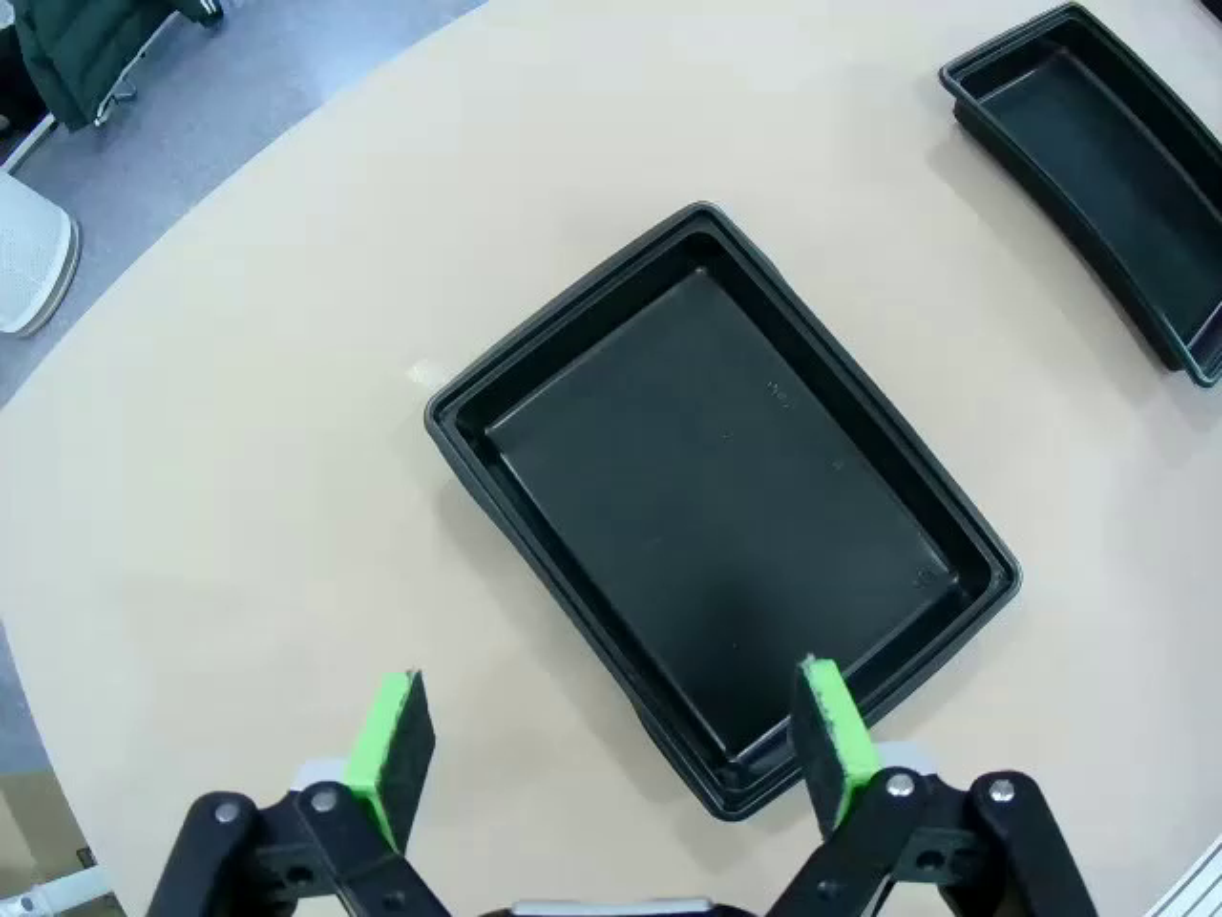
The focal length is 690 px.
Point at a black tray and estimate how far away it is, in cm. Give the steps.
Pixel: (701, 476)
Edges: (574, 620), (871, 386)
Size in pixels = √((871 - 574)² + (620 - 386)²) = 378 px
True size ≈ 13.3 cm
Depth = focal length × true size / size in pixels = 690 × 13.3 / 378 = 24.3 cm
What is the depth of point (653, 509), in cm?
26.4
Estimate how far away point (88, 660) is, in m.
0.288
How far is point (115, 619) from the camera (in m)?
0.289
